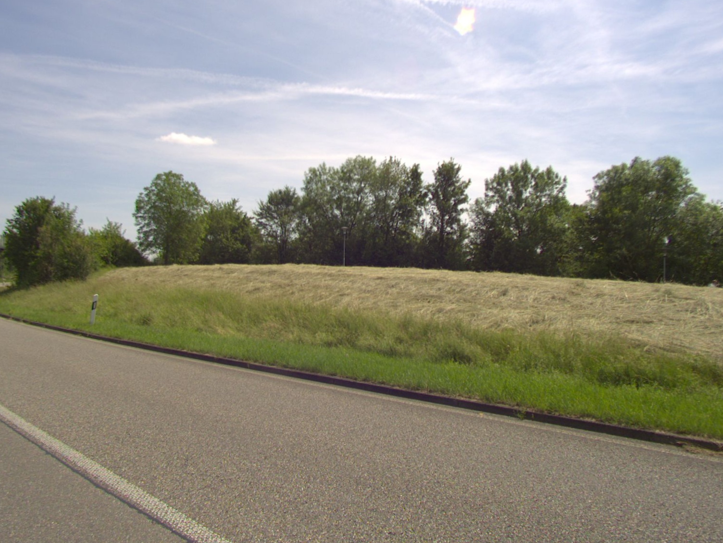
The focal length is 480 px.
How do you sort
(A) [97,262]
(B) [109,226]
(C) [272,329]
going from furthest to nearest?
1. (B) [109,226]
2. (A) [97,262]
3. (C) [272,329]

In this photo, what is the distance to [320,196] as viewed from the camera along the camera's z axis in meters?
45.7

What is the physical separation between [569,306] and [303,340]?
620 centimetres

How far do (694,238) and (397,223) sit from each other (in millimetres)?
22943

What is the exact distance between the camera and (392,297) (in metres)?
14.3

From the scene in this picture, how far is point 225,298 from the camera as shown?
15.8 metres

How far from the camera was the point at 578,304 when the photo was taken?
11425 millimetres

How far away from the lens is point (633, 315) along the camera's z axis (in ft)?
33.9

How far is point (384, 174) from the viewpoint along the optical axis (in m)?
44.8

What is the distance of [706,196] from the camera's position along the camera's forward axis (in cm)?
3527

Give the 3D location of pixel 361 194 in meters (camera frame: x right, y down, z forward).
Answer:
(-0.06, -7.16, 45.81)

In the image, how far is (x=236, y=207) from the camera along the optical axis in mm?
69803

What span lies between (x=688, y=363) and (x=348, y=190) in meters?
46.9

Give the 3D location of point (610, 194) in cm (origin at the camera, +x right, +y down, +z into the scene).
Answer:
(1922, -580, 3867)

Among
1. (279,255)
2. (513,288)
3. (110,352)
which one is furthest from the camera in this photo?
(279,255)

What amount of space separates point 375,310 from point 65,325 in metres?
10.6

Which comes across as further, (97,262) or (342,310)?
(97,262)

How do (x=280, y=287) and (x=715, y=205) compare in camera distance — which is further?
(x=715, y=205)

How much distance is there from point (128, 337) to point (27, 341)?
2868mm

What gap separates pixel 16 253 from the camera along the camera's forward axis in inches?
1760

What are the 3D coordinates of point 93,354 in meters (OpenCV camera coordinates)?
(-5.80, 1.74, 10.00)

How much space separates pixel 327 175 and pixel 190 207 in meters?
14.7

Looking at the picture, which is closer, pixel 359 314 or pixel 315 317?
pixel 359 314
